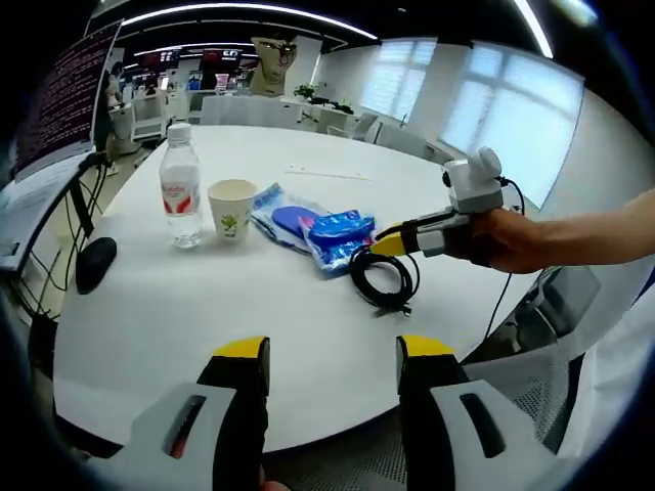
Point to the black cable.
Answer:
(383, 277)

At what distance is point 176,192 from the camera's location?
0.208m

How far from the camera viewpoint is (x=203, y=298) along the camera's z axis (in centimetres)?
22.2

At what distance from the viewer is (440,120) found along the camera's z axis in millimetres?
2413

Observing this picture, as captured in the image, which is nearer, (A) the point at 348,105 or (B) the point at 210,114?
(B) the point at 210,114

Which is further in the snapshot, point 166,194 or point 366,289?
point 366,289

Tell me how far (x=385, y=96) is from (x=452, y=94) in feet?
4.912

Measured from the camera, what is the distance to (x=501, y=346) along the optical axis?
3.328 ft

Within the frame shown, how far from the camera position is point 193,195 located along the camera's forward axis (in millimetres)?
230

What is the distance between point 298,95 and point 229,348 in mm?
4024

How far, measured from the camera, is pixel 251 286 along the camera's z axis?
25.9cm

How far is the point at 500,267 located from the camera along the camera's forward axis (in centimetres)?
20.8

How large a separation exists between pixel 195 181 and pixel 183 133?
0.218 ft

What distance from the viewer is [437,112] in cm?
242.3

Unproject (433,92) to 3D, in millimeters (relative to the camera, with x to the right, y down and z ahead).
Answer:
(1486, -2262, 2389)

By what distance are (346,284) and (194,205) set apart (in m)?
0.239

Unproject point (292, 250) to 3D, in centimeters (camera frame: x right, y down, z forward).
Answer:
(-6.5, 0.9, 33.3)

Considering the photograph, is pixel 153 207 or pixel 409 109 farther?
pixel 409 109
